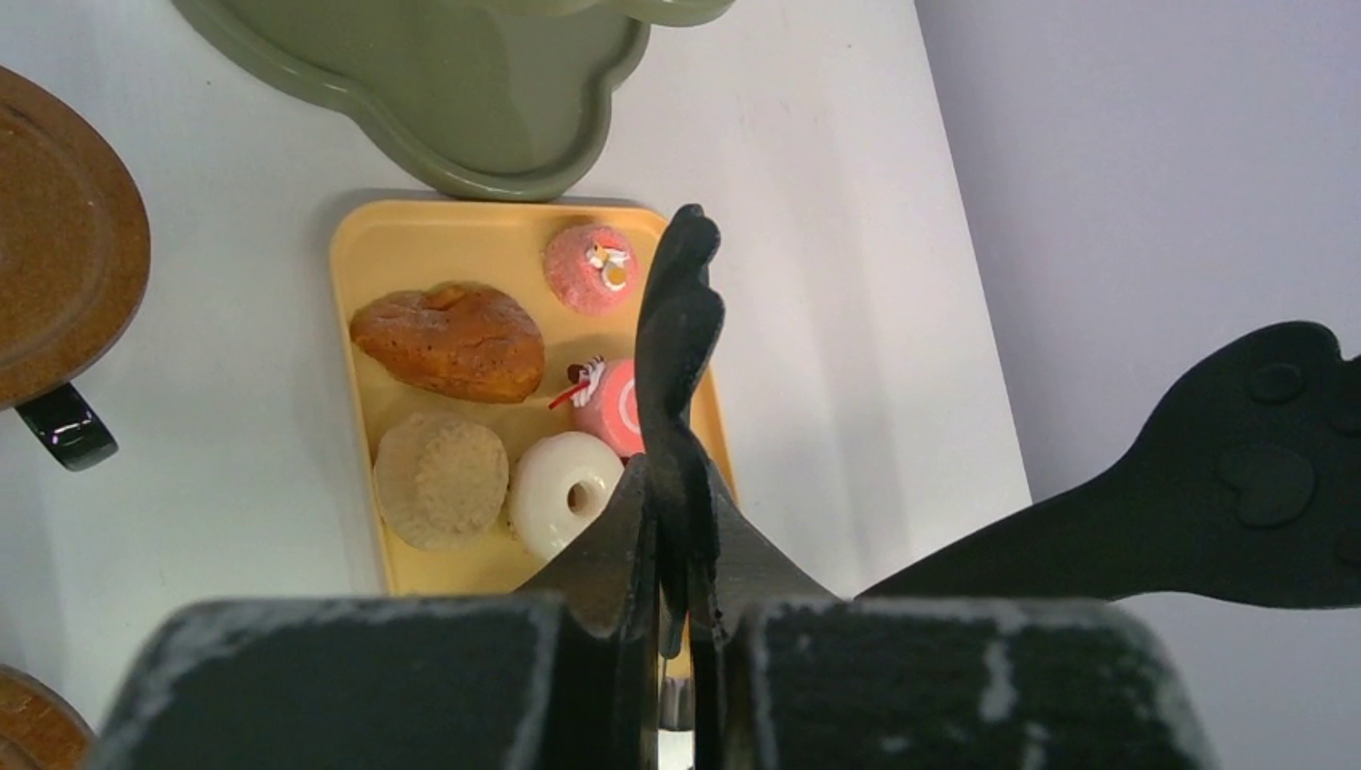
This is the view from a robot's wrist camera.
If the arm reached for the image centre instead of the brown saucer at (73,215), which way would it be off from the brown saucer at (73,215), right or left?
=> right
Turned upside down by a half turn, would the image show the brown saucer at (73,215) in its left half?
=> no
